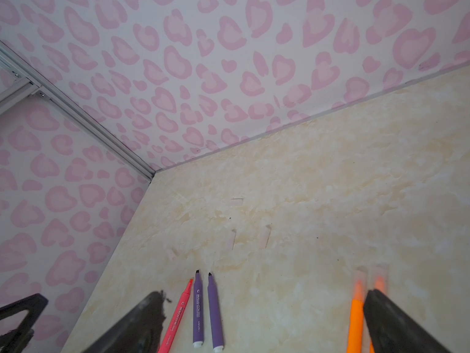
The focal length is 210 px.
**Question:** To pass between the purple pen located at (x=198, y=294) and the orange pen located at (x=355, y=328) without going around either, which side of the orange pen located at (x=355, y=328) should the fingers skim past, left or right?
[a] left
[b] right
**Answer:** [a]

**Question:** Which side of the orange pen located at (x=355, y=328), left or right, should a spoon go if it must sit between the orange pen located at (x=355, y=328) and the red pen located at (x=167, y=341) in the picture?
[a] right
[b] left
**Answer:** [b]

